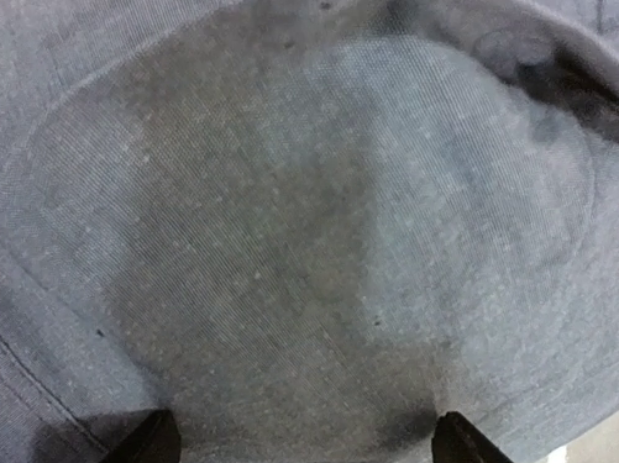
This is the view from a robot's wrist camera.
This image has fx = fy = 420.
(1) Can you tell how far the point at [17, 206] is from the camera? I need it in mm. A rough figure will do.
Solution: ~75 millimetres.
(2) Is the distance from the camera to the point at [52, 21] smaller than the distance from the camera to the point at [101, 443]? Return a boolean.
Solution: True
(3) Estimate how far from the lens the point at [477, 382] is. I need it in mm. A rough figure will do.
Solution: ~102 millimetres.
